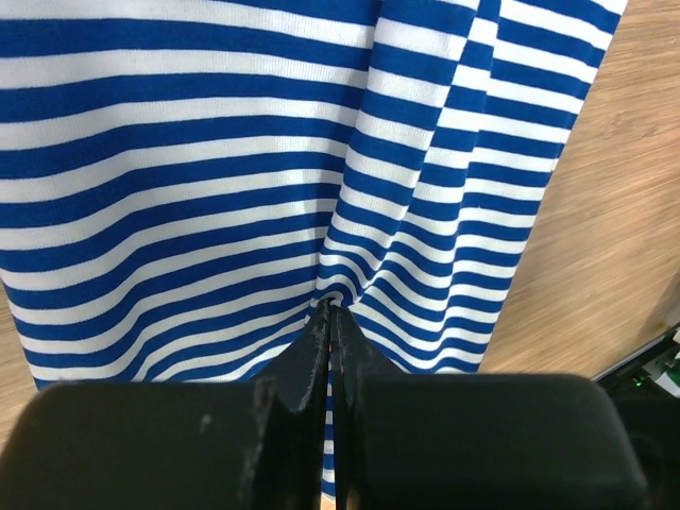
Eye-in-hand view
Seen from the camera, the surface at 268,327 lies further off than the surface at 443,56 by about 4.3 cm.
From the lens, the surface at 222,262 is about 12.0 cm away.
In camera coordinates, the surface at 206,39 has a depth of 8.8 cm.
